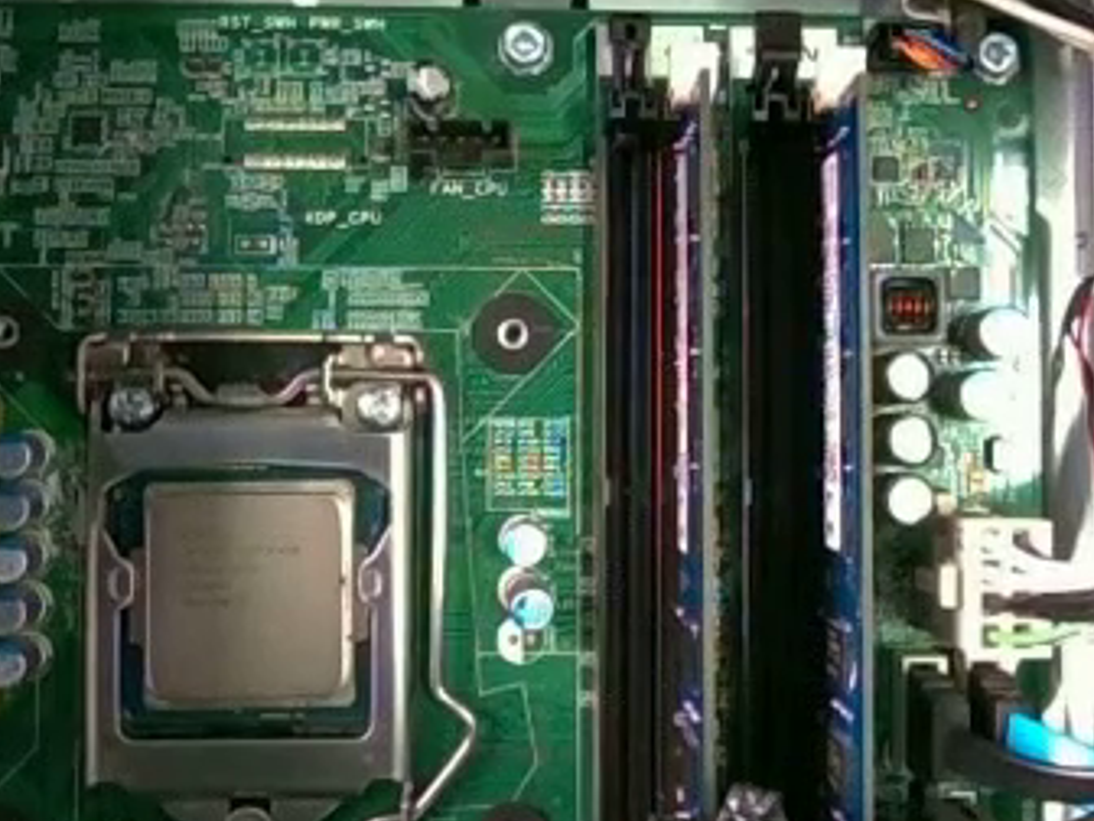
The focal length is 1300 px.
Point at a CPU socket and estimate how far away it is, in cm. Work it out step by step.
Pixel: (268, 464)
Endpoints: (89, 594), (441, 588)
Span in the image = sqrt((441 - 89)^2 + (594 - 588)^2) = 352 px
Actual span ≈ 5.0 cm
Depth = focal length * actual span / span in the image = 1300 * 5.0 / 352 = 18.5 cm
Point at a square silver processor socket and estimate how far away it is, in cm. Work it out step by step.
Pixel: (245, 561)
Endpoints: (247, 483), (247, 708)
Span in the image = 708 - 483 = 225 px
Actual span ≈ 3.2 cm
Depth = focal length * actual span / span in the image = 1300 * 3.2 / 225 = 18.5 cm
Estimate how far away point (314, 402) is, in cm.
18.9
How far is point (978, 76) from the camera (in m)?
0.200
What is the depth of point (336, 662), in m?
0.185
